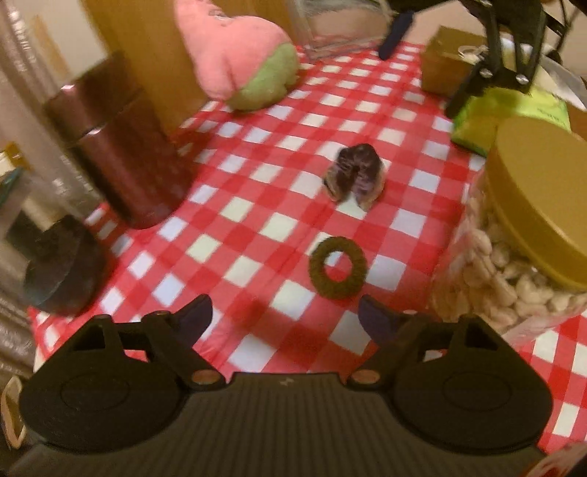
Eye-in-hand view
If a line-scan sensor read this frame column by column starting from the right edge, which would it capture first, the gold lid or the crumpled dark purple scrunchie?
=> the gold lid
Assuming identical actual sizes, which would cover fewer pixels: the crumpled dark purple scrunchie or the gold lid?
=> the crumpled dark purple scrunchie
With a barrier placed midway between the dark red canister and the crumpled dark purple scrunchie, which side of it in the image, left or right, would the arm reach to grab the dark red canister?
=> left
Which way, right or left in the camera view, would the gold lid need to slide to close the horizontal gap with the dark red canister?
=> left
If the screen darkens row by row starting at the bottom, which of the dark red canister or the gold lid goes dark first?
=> the gold lid
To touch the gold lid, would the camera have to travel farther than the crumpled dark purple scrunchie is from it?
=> no
